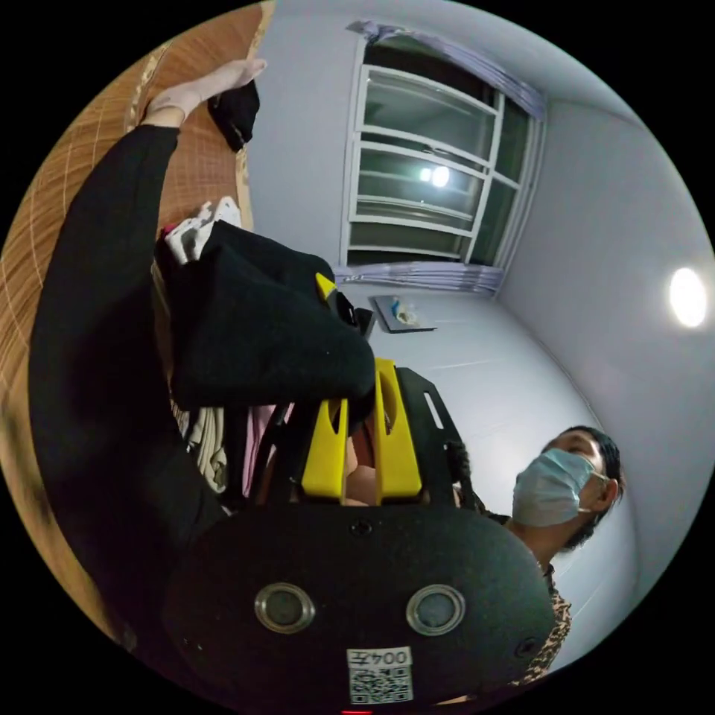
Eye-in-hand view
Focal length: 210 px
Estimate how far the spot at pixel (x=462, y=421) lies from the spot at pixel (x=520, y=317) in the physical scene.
2.05 metres.
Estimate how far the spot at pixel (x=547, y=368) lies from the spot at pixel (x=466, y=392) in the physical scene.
1.27 metres.
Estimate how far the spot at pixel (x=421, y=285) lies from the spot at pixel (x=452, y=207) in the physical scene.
0.99 metres.
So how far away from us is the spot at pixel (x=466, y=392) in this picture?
1.46 metres.
